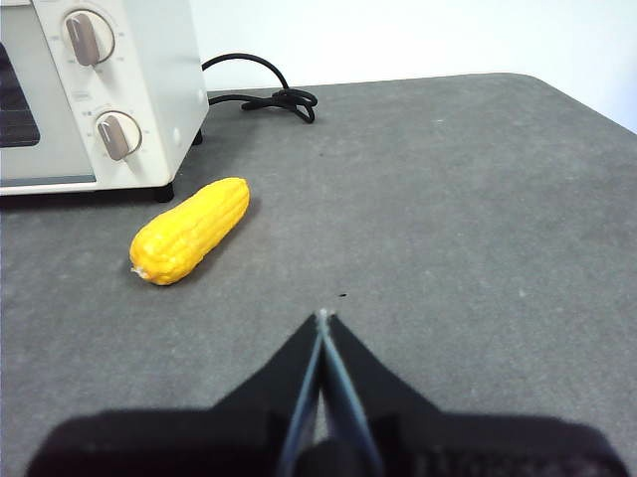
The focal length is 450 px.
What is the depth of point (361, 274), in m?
0.33
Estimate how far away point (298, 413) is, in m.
0.08
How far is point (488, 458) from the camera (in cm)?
5.3
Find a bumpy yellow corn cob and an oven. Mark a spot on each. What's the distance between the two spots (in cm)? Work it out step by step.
Bumpy yellow corn cob: at (190, 229), depth ≈ 32.8 cm
Oven: at (100, 89), depth ≈ 35.0 cm
Gap in the image plane ≈ 13.3 cm
Depth gap = 35.0 - 32.8 = 2.2 cm
Total distance = √(gap in the image plane² + depth gap²) = √(13.3² + 2.2²) = 13.5 cm
